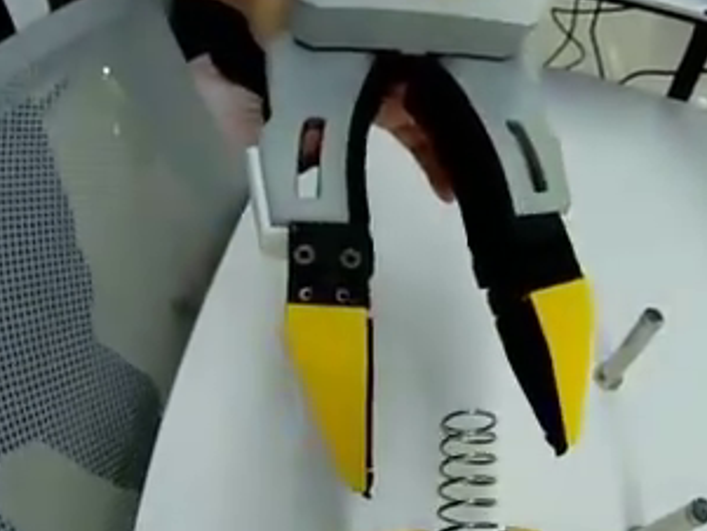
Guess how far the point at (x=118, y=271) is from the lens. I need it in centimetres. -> Looks like 24.9 cm.
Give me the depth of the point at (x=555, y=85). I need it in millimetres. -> 483 mm from the camera.
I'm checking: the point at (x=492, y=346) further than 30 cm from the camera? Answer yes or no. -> No
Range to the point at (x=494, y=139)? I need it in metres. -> 0.143 m or so.
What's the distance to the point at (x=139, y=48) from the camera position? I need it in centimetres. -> It's 25.9 cm away.
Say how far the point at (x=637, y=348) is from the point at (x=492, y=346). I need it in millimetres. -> Approximately 78 mm.
